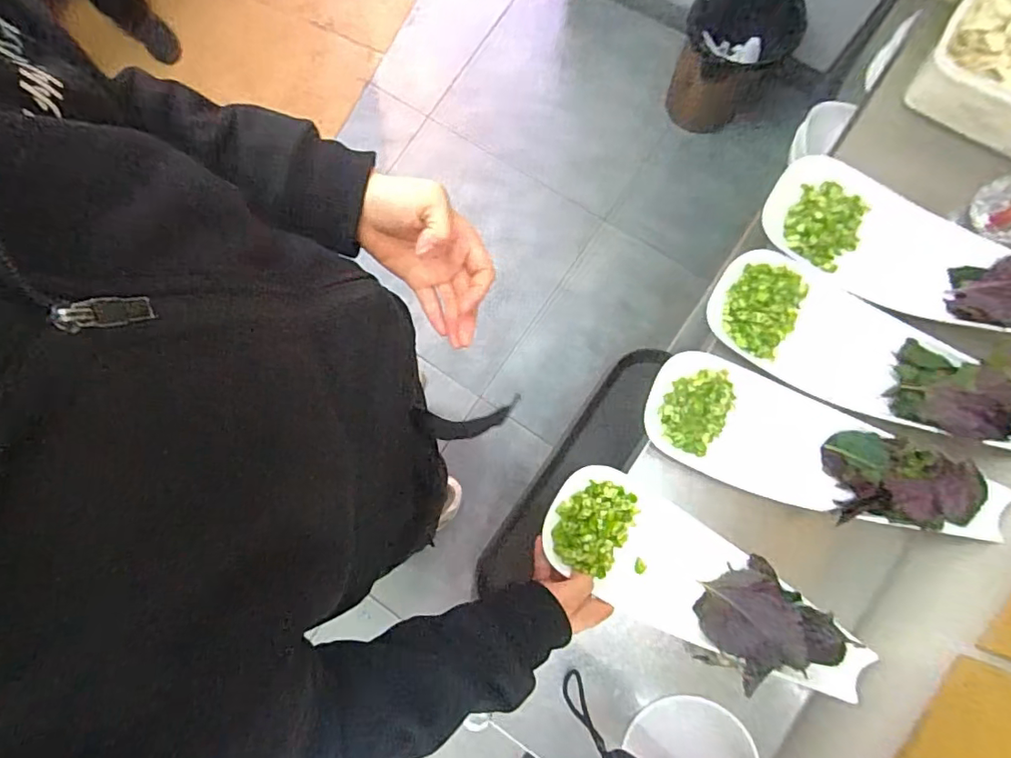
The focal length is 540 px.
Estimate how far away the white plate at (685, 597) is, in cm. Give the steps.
Edge pixels: (550, 504), (859, 692)
Physical span ~ 37.6 cm
Span in the image = sqrt((859 - 550)**2 + (692 - 504)**2) = 362 px
Distance from the camera = focal length * physical span / span in the image = 540 * 37.6 / 362 = 56.1 cm
